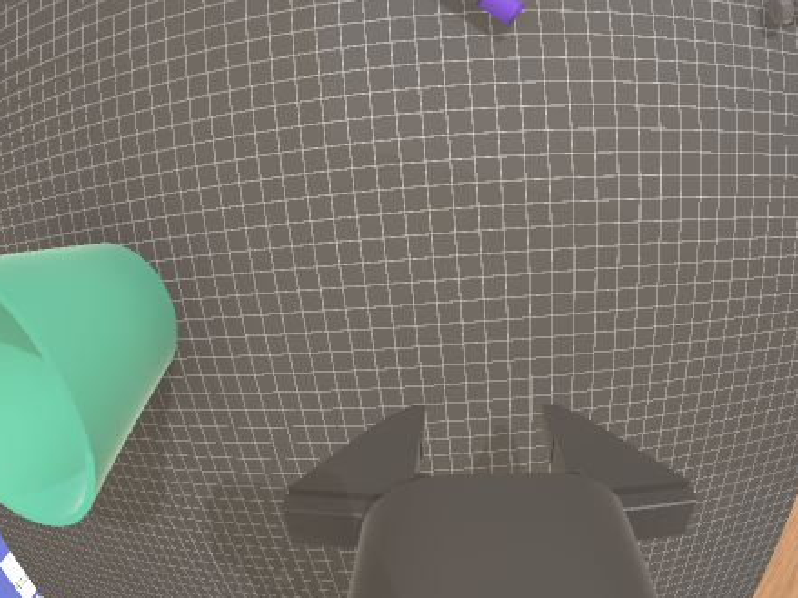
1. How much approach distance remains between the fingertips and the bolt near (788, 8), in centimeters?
approximately 2 centimeters
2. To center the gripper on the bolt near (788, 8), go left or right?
right
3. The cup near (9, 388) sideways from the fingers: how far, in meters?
left by 0.18 meters
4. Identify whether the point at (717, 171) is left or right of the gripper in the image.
right
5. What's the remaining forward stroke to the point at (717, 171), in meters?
approximately 0.03 meters
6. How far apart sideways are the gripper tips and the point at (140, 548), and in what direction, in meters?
left by 0.19 meters
